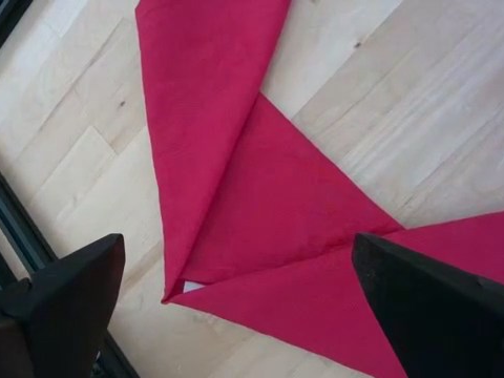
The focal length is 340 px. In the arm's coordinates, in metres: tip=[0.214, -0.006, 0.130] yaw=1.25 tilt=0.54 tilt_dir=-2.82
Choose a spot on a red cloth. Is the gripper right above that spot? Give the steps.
Red cloth: pixel (265, 209)
Spot straight below the gripper: (292, 233)
Gap right in the image ≈ -0.019 m
Gap up in the image ≈ 0.017 m
Image right, in the arm's axes = (cos(yaw), sin(yaw)) = (cos(1.25), sin(1.25)) = (0.315, 0.949)
Image up, in the arm's axes = (-sin(yaw), cos(yaw)) = (-0.949, 0.315)
Move = gap right × image right + gap up × image up = -0.019 × (0.315, 0.949) + 0.017 × (-0.949, 0.315) = (-0.022, -0.013) m
New position = tip + move = (0.214, -0.006) + (-0.022, -0.013) = (0.192, -0.019) m
Length of the move = √((-0.022)² + (-0.013)²) = 0.026 m
Lined up (within 0.02 m)? 0.026 ≥ 0.02, so no
